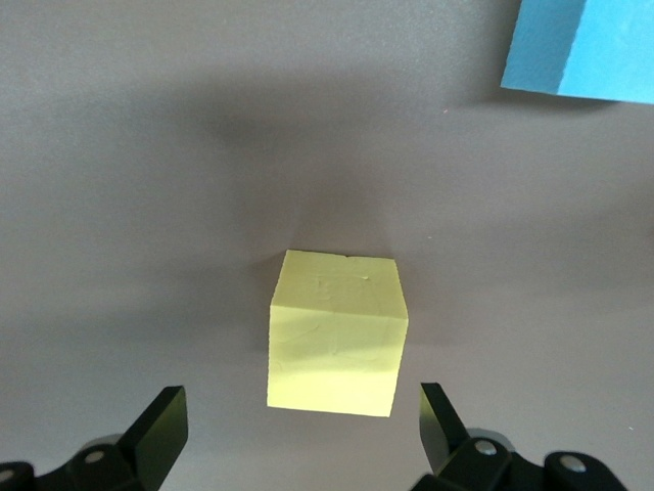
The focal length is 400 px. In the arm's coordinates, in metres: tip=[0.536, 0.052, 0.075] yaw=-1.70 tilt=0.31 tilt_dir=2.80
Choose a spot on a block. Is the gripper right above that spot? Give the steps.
Block: pixel (339, 319)
Spot straight below the gripper: (309, 355)
Error right in the picture ≈ 0.014 m
Error up in the picture ≈ 0.020 m
Picture right, in the arm's axes = (cos(yaw), sin(yaw)) = (cos(-1.70), sin(-1.70)) = (-0.129, -0.992)
Picture up, in the arm's axes = (-sin(yaw), cos(yaw)) = (0.992, -0.129)
Move = error right * picture right + error up * picture up = 0.014 * (-0.129, -0.992) + 0.020 * (0.992, -0.129) = (0.018, -0.016) m
Target = tip + move = (0.536, 0.052) + (0.018, -0.016) = (0.554, 0.036) m
Length of the move = sqrt(0.018^2 + (-0.016)^2) = 0.024 m
Lined up (within 0.02 m)? 0.024 >= 0.02, so no
